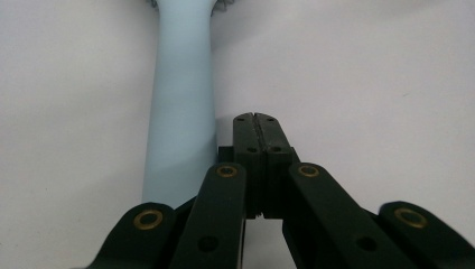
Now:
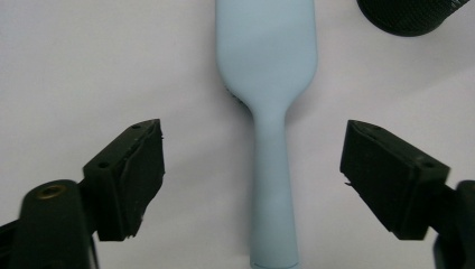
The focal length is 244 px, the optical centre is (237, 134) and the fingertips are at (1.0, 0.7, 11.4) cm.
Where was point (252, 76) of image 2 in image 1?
out of view
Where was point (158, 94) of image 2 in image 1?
out of view
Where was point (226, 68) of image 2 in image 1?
out of view
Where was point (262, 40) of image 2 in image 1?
out of view
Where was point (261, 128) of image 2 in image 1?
[167, 22]
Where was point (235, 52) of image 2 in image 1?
out of view
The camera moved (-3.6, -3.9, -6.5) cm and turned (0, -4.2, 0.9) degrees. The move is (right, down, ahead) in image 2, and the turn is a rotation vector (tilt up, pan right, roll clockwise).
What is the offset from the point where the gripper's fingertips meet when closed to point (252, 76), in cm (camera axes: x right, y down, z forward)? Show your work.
Match in image 1: out of view, so can't triangulate
Estimated depth ≈ 16.4 cm
Right of the camera = (x - centre x) * depth / focal length = (252 - 237) * 16.4 / 244 = 1.0 cm
Down from the camera = (y - centre y) * depth / focal length = (76 - 134) * 16.4 / 244 = -3.9 cm
From the fingertips = (right, down, depth) - fingertips = (1.0, -3.9, 16.4) - (1.0, 0.7, 11.4) = (0.0, -4.6, 5.0) cm
Between the fingers? no
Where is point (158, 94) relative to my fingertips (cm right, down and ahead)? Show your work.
Match in image 1: out of view, so can't triangulate
Estimated depth ≈ 19.6 cm
Right of the camera = (x - centre x) * depth / focal length = (158 - 237) * 19.6 / 244 = -6.3 cm
Down from the camera = (y - centre y) * depth / focal length = (94 - 134) * 19.6 / 244 = -3.2 cm
From the fingertips = (right, down, depth) - fingertips = (-6.3, -3.2, 19.6) - (1.0, 0.7, 11.4) = (-7.3, -3.9, 8.2) cm
Between the fingers? no
